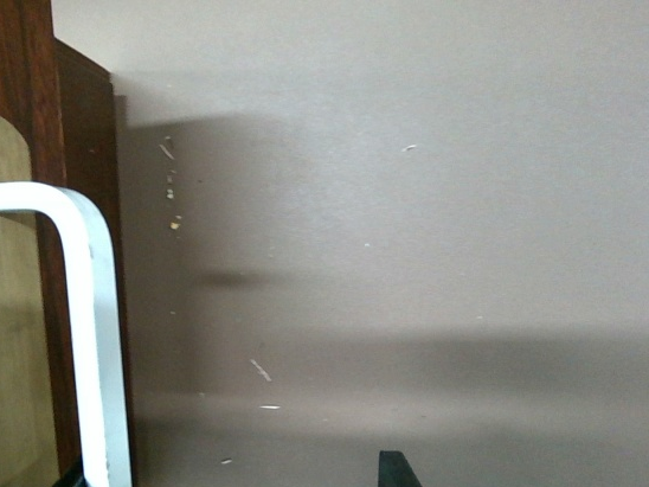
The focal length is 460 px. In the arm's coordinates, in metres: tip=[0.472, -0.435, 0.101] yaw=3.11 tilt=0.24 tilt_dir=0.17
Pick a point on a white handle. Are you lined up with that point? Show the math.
White handle: at (84, 234)
Where the gripper would land: (299, 370)
Gap right in the picture ≈ -0.029 m
Gap up in the picture ≈ 0.082 m
Picture right, in the arm's axes = (cos(yaw), sin(yaw)) = (cos(3.11), sin(3.11)) = (-1.000, 0.032)
Picture up, in the arm's axes = (-sin(yaw), cos(yaw)) = (-0.032, -1.000)
Move = gap right · picture right + gap up · picture up = -0.029 · (-1.000, 0.032) + 0.082 · (-0.032, -1.000) = (0.026, -0.083) m
New position = tip + move = (0.472, -0.435) + (0.026, -0.083) = (0.498, -0.518) m
Distance to move = √(0.026² + (-0.083)²) = 0.087 m
Lined up (within 0.02 m)? 0.087 ≥ 0.02, so no
